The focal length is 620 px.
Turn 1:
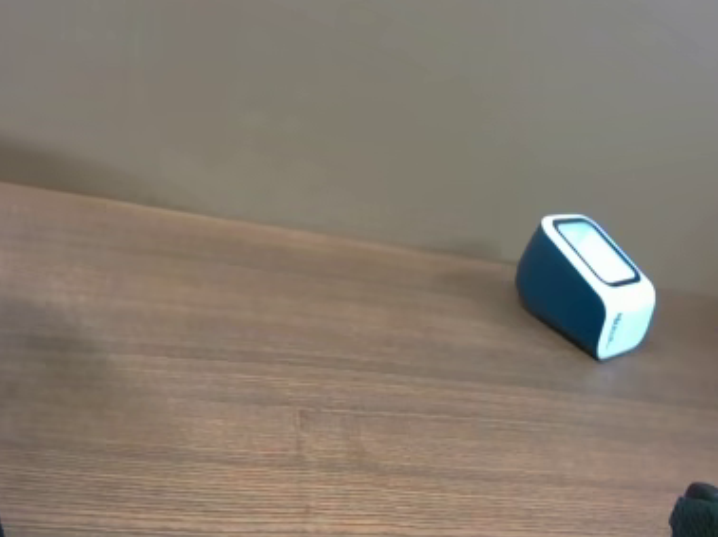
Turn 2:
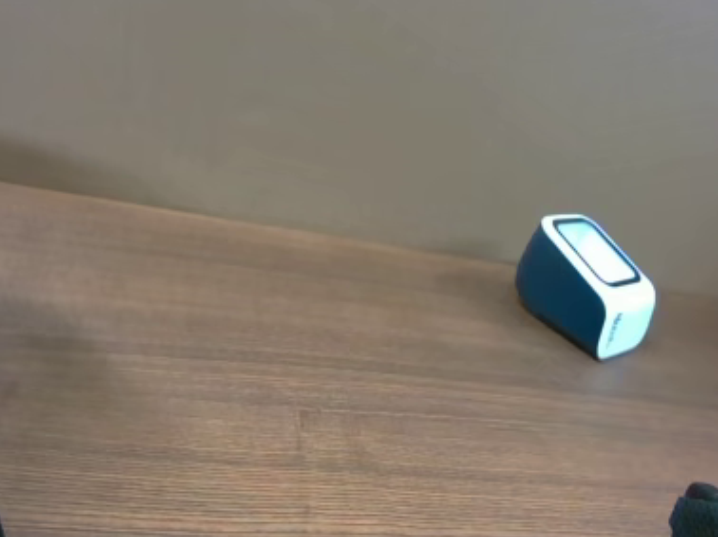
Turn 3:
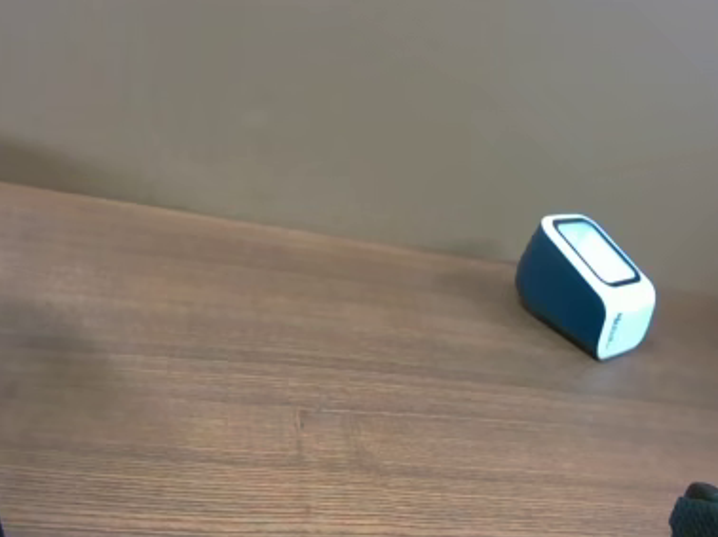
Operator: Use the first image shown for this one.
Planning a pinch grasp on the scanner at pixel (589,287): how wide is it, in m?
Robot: 0.132 metres wide.
